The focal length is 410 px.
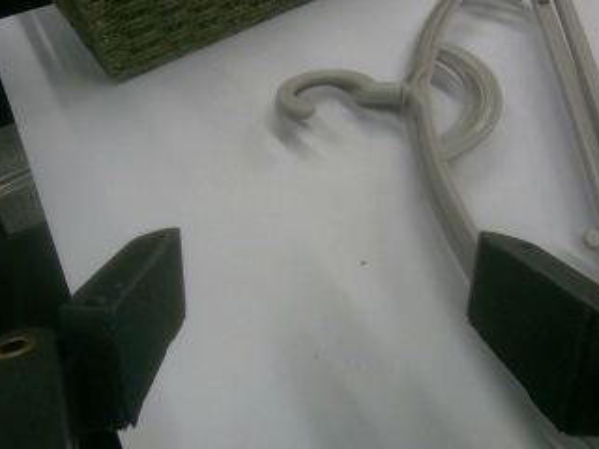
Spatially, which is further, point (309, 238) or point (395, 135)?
point (395, 135)

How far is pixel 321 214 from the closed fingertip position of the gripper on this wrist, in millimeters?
116

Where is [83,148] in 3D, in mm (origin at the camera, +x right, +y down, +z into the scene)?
(-152, -53, 280)

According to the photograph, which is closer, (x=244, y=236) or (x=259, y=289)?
(x=259, y=289)

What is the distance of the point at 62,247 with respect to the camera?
0.753ft

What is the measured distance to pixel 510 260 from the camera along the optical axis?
3.42 inches

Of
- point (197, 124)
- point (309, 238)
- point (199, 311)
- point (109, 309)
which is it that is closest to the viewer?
point (109, 309)

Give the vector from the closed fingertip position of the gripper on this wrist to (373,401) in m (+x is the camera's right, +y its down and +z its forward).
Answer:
(0.024, 0.066, 0.054)

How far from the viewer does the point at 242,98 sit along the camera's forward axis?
0.979 feet

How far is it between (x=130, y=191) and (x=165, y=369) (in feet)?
0.392

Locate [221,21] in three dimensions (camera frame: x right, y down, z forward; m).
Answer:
(-0.066, -0.172, 0.341)

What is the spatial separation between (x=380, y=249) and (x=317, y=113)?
0.388 feet

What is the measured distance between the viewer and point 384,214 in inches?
8.82

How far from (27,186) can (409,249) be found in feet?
4.730

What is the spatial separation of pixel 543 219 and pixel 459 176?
0.048 meters

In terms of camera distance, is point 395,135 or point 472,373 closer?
point 472,373

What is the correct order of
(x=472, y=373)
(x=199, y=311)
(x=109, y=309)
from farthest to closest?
(x=199, y=311), (x=472, y=373), (x=109, y=309)

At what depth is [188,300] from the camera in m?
0.202

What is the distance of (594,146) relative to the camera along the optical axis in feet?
0.758

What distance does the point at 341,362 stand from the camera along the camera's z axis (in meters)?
0.177

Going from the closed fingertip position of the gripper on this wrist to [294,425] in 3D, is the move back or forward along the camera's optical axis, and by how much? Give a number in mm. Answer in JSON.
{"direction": "forward", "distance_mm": 51}

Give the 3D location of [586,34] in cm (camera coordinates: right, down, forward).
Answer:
(21.8, -14.5, 31.2)

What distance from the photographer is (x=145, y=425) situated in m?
0.167

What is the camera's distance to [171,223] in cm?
23.3

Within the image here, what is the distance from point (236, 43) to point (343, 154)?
16.4cm

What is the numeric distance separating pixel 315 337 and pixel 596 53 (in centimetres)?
29.4

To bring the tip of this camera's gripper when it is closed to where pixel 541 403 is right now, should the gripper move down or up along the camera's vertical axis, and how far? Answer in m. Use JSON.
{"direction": "down", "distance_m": 0.027}
